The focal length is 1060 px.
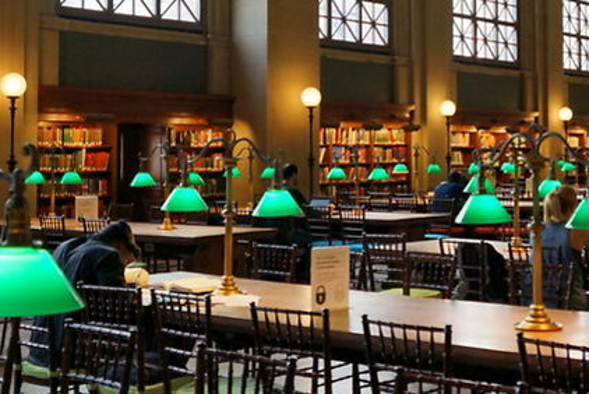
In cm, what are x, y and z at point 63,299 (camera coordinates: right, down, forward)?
(-52, 23, 250)

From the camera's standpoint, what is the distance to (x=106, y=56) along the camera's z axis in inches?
607

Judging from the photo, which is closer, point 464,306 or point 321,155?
point 464,306

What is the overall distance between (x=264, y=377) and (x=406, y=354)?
3.23ft

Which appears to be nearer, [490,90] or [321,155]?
[321,155]

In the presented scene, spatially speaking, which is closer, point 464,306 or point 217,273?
point 464,306

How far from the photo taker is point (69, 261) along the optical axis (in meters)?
6.80

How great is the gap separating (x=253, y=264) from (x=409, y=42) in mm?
10940

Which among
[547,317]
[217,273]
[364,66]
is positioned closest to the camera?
[547,317]

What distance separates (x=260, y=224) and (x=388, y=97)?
710 cm

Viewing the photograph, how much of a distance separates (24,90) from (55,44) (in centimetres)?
103

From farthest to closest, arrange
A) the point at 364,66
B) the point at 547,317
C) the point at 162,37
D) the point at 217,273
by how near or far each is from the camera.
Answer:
the point at 364,66 > the point at 162,37 > the point at 217,273 > the point at 547,317

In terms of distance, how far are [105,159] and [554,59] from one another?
38.3 feet

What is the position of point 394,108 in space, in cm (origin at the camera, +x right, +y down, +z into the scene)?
(183, -162, 1935)

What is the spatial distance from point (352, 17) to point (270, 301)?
512 inches

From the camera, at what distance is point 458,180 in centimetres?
1437

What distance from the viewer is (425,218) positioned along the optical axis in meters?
13.7

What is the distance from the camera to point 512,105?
22559mm

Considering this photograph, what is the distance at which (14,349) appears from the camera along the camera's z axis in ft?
17.5

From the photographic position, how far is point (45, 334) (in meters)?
6.53

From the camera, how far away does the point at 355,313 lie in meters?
6.24

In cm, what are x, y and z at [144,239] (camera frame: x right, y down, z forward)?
(-151, 42, 1107)

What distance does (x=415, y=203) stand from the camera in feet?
54.4
